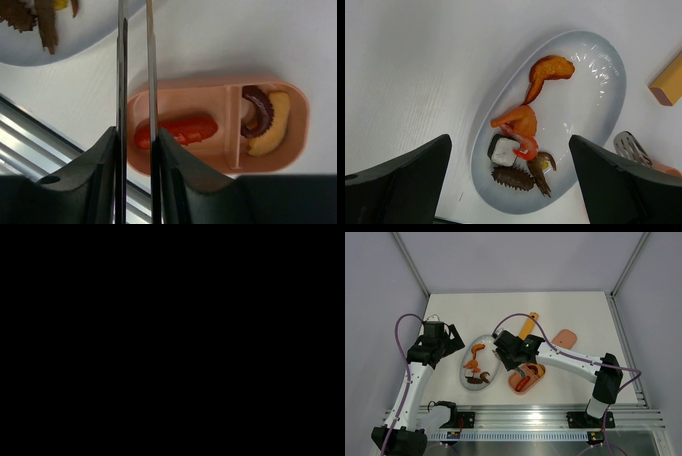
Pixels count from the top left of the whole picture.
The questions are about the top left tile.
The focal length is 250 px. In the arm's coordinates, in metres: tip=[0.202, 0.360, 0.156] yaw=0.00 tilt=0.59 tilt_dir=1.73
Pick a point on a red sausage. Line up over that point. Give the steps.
Red sausage: pixel (179, 129)
Spot straight below the gripper: (151, 86)
Error right in the picture ≈ 0.031 m
Error up in the picture ≈ -0.045 m
Picture right, in the arm's axes = (cos(yaw), sin(yaw)) = (cos(0.00), sin(0.00)) = (1.000, 0.000)
Picture up, in the arm's axes = (-sin(yaw), cos(yaw)) = (0.000, 1.000)
Move = error right × picture right + error up × picture up = 0.031 × (1.000, 0.000) + (-0.045) × (0.000, 1.000) = (0.031, -0.045) m
New position = tip + move = (0.202, 0.360) + (0.031, -0.045) = (0.233, 0.315) m
Distance to move = √(0.031² + (-0.045)²) = 0.055 m
Lined up before moving (within 0.02 m)? 0.055 ≥ 0.02, so no
